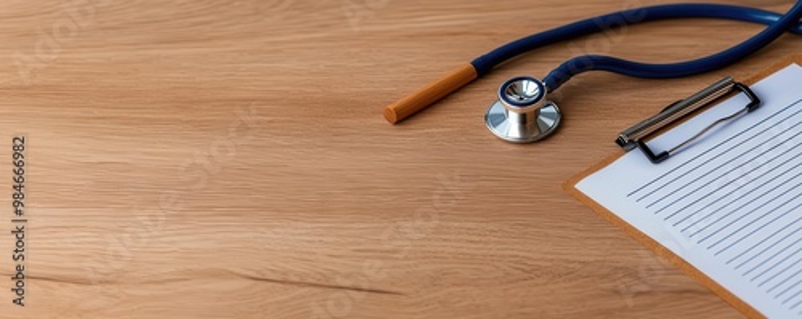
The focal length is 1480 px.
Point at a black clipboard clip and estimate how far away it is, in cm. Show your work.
Position in the image: (684, 111)
Opposite edges: (621, 146), (749, 88)
Span in pixels = √((749 - 621)² + (146 - 88)²) = 141 px
True span ≈ 8.7 cm
Distance from the camera = focal length × true span / span in pixels = 1480 × 8.7 / 141 = 91.3 cm
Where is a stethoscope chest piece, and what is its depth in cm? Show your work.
Position in the image: (522, 111)
Opposite edges: (485, 114), (558, 109)
Span in pixels = √((558 - 485)² + (114 - 109)²) = 73 px
True span ≈ 4.6 cm
Distance from the camera = focal length × true span / span in pixels = 1480 × 4.6 / 73 = 93.3 cm
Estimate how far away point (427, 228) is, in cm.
87.2
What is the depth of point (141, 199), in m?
0.906
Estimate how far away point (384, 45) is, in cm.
100.6
